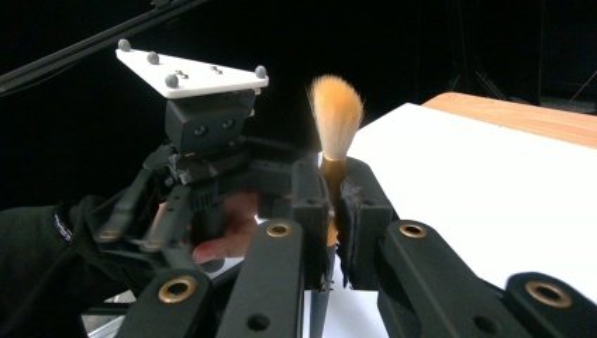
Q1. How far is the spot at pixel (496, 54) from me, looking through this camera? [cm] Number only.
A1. 129

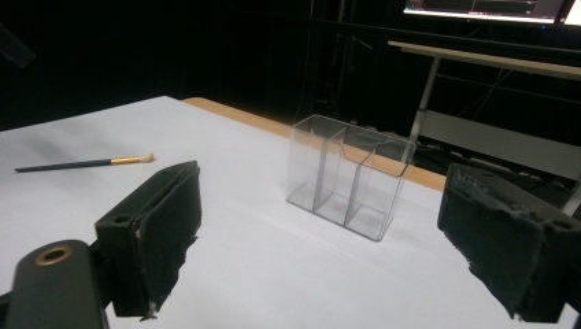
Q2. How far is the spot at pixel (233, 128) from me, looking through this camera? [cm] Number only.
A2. 57

